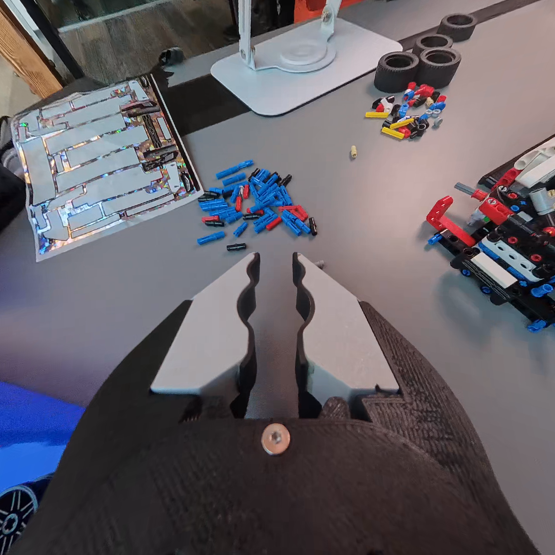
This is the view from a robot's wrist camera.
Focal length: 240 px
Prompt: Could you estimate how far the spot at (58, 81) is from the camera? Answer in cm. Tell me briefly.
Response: The depth is 165.0 centimeters.

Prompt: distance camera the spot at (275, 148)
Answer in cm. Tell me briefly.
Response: It's roughly 25.2 centimeters from the lens.

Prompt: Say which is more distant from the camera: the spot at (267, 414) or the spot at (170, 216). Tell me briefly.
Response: Farther: the spot at (170, 216)

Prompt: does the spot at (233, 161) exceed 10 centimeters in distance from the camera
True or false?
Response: true

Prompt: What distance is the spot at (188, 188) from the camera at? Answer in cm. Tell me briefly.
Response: The spot at (188, 188) sits about 23.2 centimeters away.

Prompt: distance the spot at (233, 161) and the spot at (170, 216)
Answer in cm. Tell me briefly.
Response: 8.9 centimeters or so.

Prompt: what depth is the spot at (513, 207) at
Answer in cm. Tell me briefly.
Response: Roughly 16.2 centimeters from the viewpoint.

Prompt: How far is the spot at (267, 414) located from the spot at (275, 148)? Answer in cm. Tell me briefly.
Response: Roughly 24.6 centimeters in a straight line.

